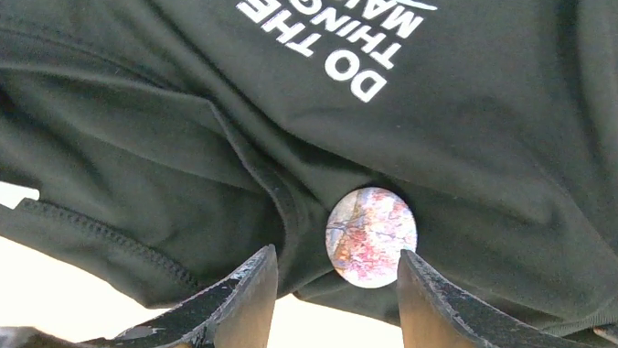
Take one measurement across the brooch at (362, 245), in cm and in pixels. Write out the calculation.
True size ≈ 4.2 cm
Endpoints: (342, 277), (396, 196)
Apparent size = √((396 − 342)² + (277 − 196)²) = 97 px
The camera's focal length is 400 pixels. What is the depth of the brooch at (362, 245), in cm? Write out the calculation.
Distance from the camera = focal length × true size / apparent size = 400 × 4.2 / 97 = 17.3 cm
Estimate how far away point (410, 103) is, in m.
0.158
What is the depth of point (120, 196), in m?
0.172
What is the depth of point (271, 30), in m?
0.149
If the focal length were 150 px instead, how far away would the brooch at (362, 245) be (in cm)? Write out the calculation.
Distance from the camera = focal length × true size / apparent size = 150 × 4.2 / 97 = 6.5 cm
